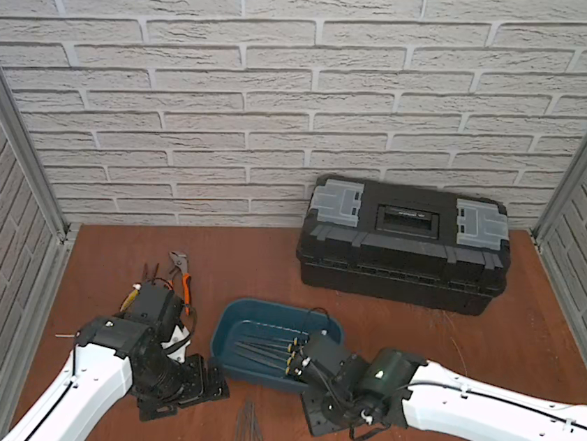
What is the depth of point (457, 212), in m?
1.022
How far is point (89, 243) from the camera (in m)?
1.207
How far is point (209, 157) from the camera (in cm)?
111.6
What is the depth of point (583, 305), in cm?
111.1
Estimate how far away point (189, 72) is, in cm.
96.3
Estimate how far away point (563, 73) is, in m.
0.964
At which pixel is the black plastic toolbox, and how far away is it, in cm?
(414, 247), 97.2 cm
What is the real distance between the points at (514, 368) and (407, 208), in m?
0.385
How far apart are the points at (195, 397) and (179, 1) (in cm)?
65.9
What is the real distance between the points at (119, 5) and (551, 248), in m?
1.103
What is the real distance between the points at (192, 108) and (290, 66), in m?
0.213
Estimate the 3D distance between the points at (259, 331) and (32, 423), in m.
0.593
